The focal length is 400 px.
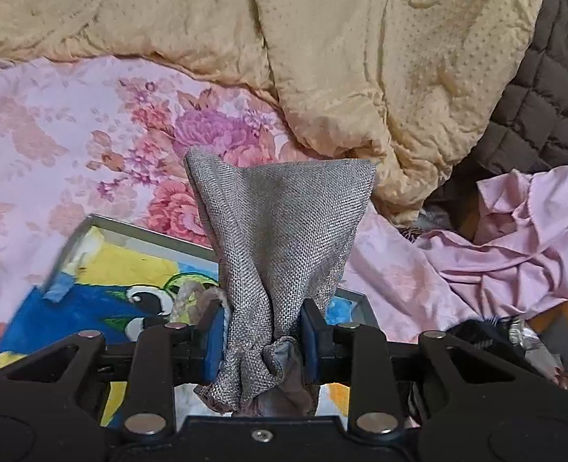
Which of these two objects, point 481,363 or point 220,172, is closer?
point 481,363

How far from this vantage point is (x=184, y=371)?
0.101 meters

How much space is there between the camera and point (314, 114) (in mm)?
623

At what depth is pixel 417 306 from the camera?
500 mm

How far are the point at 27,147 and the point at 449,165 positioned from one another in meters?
0.700

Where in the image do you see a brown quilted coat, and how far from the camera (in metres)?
[559, 88], 0.612 metres

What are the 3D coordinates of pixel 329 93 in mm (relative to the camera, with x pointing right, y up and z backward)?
(82, 238, -661)

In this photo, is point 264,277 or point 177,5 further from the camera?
point 177,5

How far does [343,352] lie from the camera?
10.6 centimetres

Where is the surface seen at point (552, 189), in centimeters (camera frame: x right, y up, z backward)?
(46.9, 6.7, -57.0)

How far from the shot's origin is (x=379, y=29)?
0.797 metres

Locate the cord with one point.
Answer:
(186,297)

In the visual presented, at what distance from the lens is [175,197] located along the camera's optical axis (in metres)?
0.519

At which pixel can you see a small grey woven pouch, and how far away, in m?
[284, 231], 0.160 m

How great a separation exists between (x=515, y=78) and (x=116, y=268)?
77.2 centimetres

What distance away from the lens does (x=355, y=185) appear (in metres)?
0.178

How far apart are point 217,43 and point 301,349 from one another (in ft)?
2.093

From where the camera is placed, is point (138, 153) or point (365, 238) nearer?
point (138, 153)

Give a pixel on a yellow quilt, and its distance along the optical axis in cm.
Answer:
(311, 9), 74.4 cm

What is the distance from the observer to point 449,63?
68.0cm

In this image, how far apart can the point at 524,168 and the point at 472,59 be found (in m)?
0.230
